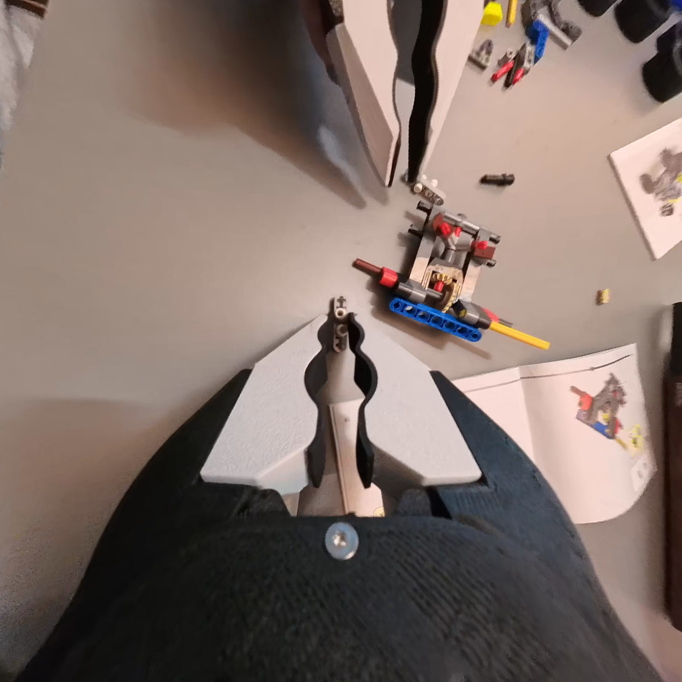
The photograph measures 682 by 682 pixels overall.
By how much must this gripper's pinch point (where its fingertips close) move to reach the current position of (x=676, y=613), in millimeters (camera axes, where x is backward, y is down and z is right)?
(-60, 217, 250)

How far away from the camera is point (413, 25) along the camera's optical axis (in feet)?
0.475

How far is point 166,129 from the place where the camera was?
139 millimetres

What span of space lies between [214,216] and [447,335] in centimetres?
14.8

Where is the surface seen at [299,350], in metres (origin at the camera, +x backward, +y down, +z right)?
(-0.104, 0.003, -0.015)

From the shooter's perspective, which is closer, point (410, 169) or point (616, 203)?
point (410, 169)

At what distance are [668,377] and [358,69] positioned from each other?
33.2 cm

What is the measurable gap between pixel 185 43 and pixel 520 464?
231mm

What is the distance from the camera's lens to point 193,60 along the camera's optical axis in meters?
0.146

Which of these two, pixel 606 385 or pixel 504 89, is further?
pixel 504 89

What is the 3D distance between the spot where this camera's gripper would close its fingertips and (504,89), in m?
0.228

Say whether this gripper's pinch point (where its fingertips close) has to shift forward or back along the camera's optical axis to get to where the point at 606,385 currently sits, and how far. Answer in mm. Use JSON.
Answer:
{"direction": "forward", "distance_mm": 41}

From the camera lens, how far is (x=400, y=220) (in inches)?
7.00

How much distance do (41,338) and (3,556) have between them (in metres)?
0.082

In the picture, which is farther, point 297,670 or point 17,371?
point 17,371

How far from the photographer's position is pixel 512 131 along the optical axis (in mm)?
218

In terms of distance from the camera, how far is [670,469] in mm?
231

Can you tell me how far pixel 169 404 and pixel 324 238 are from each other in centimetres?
11.4

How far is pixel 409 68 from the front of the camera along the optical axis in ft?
0.598

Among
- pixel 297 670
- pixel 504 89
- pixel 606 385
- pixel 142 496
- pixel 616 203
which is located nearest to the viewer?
pixel 297 670

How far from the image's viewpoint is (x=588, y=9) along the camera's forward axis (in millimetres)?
260

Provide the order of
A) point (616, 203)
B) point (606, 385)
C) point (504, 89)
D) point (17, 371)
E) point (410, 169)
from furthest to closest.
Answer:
1. point (616, 203)
2. point (504, 89)
3. point (606, 385)
4. point (410, 169)
5. point (17, 371)

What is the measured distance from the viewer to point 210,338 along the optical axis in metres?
0.137

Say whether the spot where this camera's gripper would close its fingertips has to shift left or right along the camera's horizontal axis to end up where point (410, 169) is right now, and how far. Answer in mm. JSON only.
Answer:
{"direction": "right", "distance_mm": 38}

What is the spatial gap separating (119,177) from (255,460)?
0.478ft

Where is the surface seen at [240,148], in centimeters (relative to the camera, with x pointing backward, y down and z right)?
(-15.0, -10.1, -5.3)

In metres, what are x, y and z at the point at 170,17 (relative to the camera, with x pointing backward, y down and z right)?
(-0.145, -0.164, -0.086)
